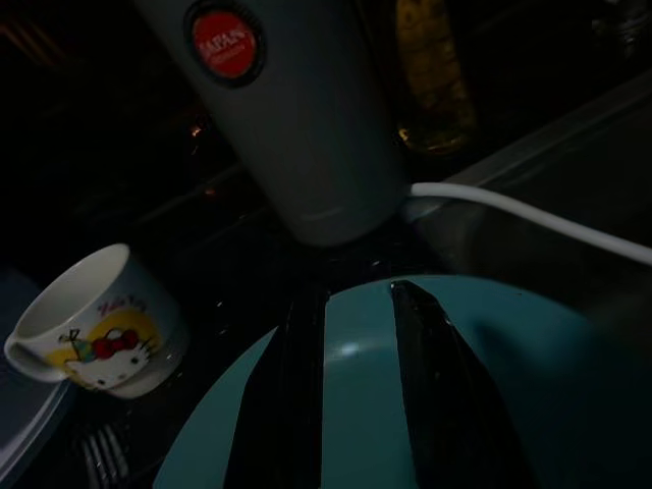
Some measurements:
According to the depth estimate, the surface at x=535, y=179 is 33 cm from the camera.
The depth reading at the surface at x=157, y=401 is 28 cm.
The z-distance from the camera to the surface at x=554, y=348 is 17 cm.
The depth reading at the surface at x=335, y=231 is 31 cm.
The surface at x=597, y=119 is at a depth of 34 cm.
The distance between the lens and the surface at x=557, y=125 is 34 cm.
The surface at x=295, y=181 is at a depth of 29 cm.
